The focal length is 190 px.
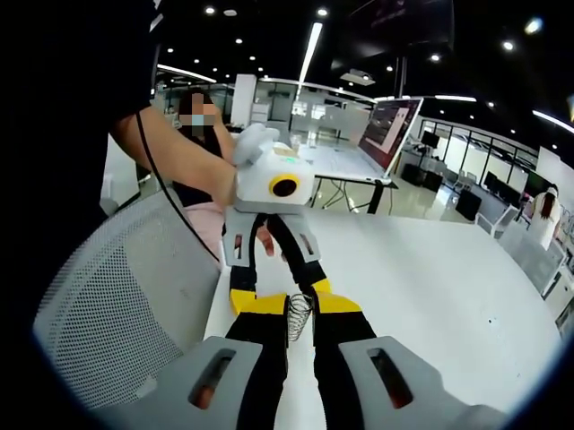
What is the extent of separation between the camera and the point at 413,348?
20.5cm

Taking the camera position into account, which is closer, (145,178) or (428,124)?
(145,178)

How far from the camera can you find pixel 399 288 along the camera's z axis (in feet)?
1.07

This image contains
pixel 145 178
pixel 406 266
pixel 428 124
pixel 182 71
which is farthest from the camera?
pixel 428 124

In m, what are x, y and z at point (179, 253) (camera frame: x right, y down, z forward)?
(-0.168, 0.060, 0.236)

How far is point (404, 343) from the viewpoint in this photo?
0.22m

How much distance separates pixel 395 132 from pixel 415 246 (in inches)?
13.17

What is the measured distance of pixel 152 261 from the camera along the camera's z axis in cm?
18.4

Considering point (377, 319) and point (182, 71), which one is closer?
point (377, 319)

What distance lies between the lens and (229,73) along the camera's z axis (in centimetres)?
410.1

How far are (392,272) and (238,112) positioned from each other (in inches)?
206.72

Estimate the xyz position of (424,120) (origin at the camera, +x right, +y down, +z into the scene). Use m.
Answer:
(4.129, -2.940, 4.494)

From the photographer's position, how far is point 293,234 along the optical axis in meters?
0.20

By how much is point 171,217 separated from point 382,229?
0.54 m

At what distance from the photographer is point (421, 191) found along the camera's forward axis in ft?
13.11

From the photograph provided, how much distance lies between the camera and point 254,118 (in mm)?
4597

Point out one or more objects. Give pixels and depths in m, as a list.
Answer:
- spring [299,315]: 0.114 m

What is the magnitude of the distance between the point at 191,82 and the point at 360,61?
4.66m
